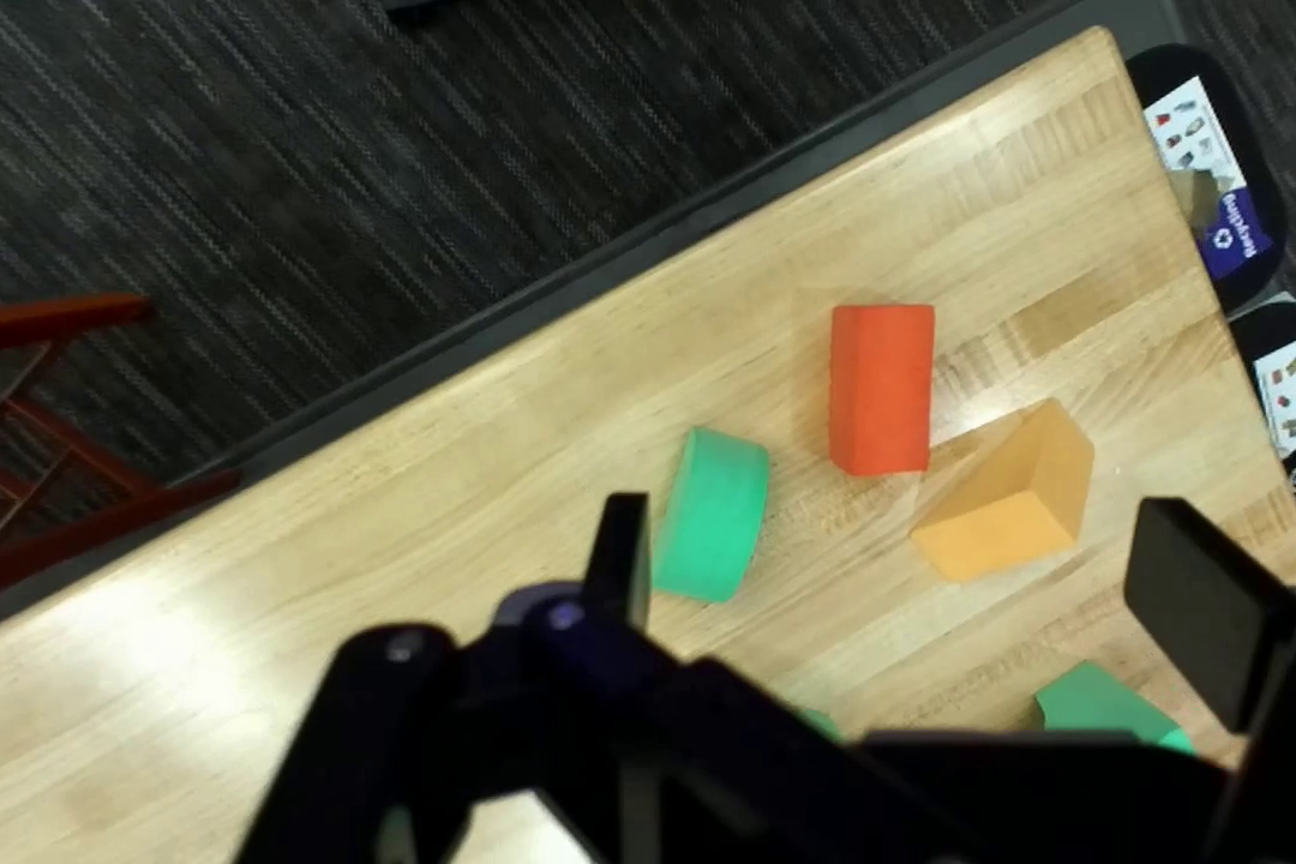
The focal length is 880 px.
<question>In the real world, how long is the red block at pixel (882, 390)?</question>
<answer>7.5 centimetres</answer>
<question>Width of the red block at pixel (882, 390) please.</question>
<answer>4.7 centimetres</answer>
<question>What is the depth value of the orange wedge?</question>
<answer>40.6 centimetres</answer>
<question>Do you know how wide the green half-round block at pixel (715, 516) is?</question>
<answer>4.3 centimetres</answer>
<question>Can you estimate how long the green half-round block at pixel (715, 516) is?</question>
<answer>7.6 centimetres</answer>
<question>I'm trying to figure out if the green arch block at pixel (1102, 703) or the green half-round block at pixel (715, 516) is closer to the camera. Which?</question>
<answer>the green half-round block</answer>
